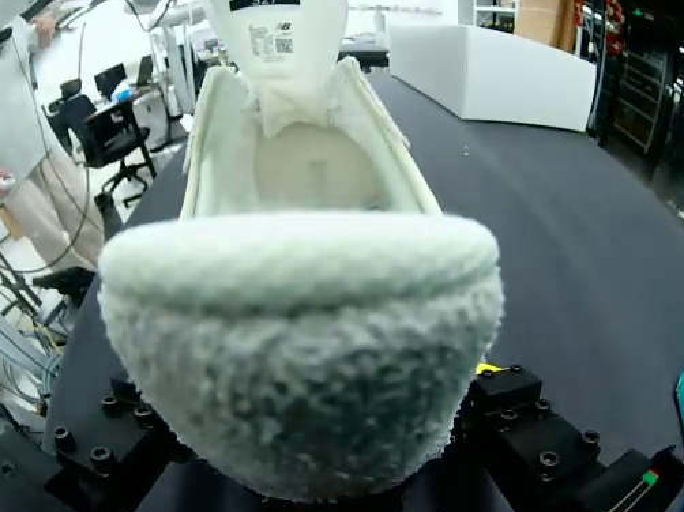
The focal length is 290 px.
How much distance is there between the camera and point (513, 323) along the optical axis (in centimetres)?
13.3

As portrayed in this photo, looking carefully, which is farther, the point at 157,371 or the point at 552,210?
the point at 552,210

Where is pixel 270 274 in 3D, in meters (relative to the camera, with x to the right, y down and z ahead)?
(-0.010, 0.003, 0.040)

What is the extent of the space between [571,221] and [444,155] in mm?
142

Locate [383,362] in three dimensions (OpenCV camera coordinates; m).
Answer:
(0.007, 0.017, 0.043)

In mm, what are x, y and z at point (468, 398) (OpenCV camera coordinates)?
(38, 43, 74)

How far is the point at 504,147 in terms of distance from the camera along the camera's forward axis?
0.951ft

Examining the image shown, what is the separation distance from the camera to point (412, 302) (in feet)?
0.14

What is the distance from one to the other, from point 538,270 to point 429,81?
15.97 inches

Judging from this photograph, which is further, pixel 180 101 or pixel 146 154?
pixel 180 101

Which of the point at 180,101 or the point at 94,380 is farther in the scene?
the point at 180,101

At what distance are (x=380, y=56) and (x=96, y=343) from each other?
162.2 cm

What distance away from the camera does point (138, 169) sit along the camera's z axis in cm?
182.3

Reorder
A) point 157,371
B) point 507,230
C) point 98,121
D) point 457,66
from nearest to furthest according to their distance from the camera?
point 157,371 < point 507,230 < point 457,66 < point 98,121

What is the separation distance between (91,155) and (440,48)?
7.566ft

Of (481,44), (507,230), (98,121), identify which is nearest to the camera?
(507,230)

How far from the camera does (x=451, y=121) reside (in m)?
0.35

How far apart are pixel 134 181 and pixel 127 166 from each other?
0.16 meters

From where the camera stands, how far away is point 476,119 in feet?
1.17

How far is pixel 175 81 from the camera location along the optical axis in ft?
5.00

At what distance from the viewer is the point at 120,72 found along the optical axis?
2.92 meters

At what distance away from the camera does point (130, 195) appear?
1717 mm

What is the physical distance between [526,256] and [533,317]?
50 millimetres
